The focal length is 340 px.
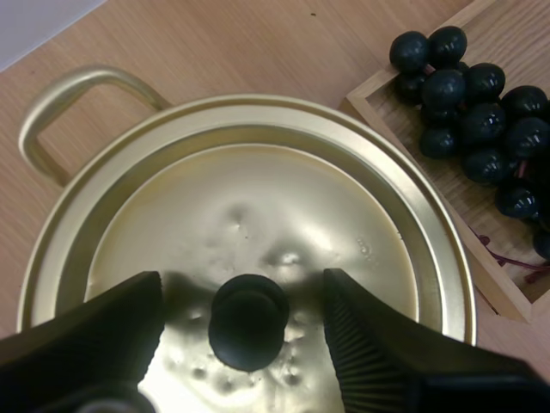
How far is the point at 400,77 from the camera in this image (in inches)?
7.37

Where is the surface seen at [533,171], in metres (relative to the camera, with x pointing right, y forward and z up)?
(0.132, 0.173, 0.018)

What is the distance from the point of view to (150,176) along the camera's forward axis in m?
0.134

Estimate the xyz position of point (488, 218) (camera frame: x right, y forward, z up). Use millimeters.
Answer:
(125, 199, -8)

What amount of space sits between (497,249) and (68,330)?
0.215 meters

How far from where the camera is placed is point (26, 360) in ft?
0.204

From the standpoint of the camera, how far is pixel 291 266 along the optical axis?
0.129 meters

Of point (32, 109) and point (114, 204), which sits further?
point (114, 204)

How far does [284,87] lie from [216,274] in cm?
13.4

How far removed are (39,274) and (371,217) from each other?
12.9 cm

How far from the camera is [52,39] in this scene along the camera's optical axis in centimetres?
20.8

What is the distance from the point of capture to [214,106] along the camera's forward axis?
0.432 feet

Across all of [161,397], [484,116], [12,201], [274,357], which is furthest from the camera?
[12,201]

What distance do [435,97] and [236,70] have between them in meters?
0.118

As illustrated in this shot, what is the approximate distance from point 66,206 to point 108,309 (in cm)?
5.7

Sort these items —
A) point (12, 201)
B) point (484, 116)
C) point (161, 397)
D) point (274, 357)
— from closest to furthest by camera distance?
point (274, 357)
point (161, 397)
point (484, 116)
point (12, 201)

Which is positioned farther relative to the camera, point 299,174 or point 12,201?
point 12,201

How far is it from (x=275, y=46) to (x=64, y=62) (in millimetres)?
133

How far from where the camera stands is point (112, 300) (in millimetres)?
93

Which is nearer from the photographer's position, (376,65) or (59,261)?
(59,261)

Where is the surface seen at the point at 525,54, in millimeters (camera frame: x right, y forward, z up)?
(155, 210, 96)

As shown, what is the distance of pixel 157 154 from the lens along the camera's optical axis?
132 millimetres

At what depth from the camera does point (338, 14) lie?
21.7 cm
